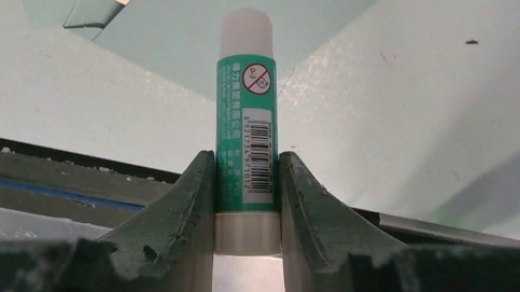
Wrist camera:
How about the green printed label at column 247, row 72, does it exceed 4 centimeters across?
no
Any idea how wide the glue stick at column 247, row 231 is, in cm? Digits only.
1.8
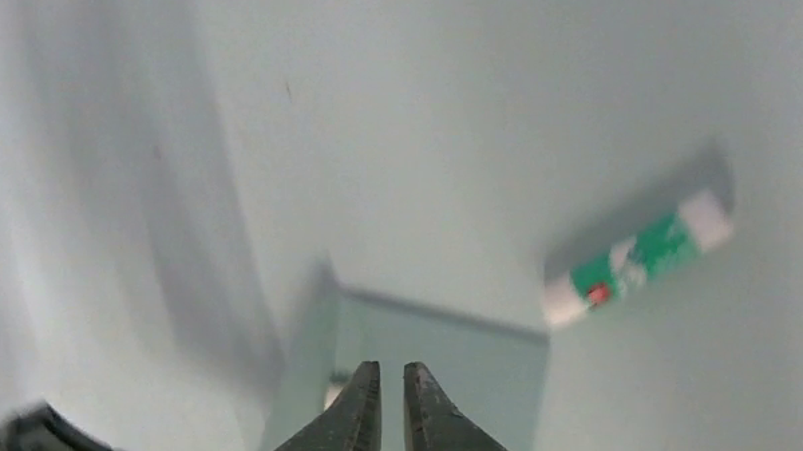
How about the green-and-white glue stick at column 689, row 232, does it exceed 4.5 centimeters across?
no
